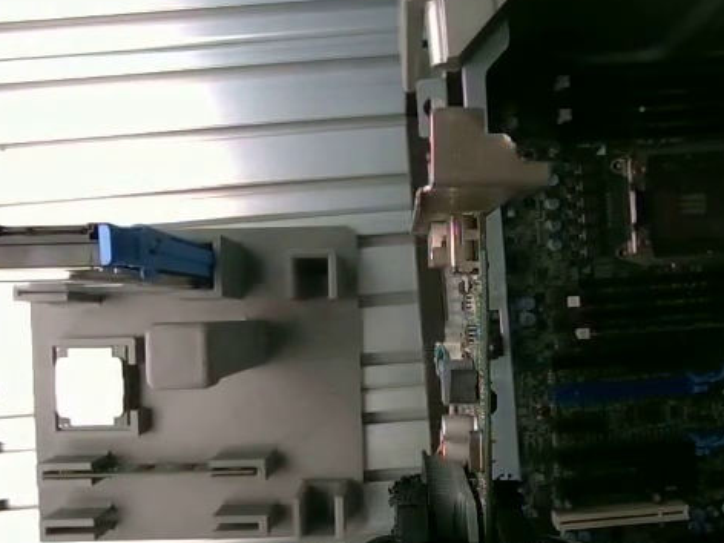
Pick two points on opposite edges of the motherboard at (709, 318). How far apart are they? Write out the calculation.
Actual span ≈ 27.2 cm
Edges: (706, 114), (714, 531)
Span in pixels = √((714 - 706)² + (531 - 114)²) = 417 px
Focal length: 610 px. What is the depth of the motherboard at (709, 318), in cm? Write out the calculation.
Depth = focal length × actual span / span in pixels = 610 × 27.2 / 417 = 39.8 cm
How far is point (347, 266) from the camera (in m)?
0.403
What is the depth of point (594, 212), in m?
0.384
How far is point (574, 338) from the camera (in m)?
0.390
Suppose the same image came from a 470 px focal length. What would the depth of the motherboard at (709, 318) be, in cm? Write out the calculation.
Depth = focal length × actual span / span in pixels = 470 × 27.2 / 417 = 30.7 cm
